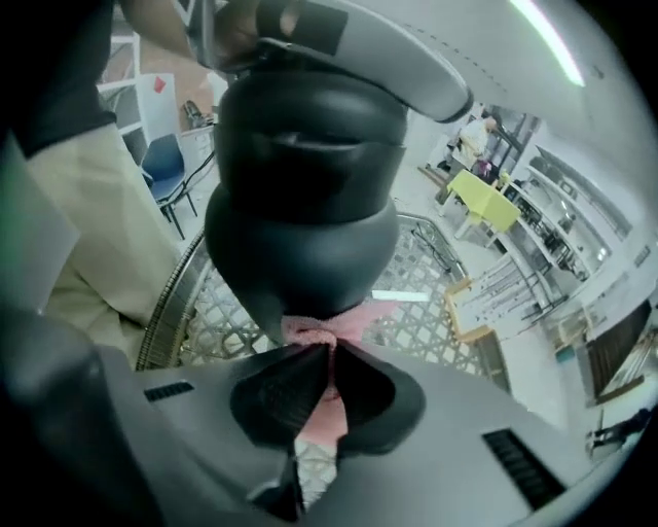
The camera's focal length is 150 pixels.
Question: Between point (452, 353) and point (430, 156), which is nearer the lens?
A. point (430, 156)
B. point (452, 353)
Answer: B

Question: Give the depth of point (199, 319) relative to the camera.
A. 0.18 m
B. 0.33 m
Answer: A

Question: More than 0.1 m between the camera and point (381, 336)?
A. Yes
B. No
Answer: A

Question: Work out whether point (407, 262) or point (410, 225) is the more distant one.
A. point (407, 262)
B. point (410, 225)
Answer: B

Question: In this picture, how far from the camera is point (411, 203)?
A. 3.92 m
B. 1.08 m
C. 2.06 m
Answer: C

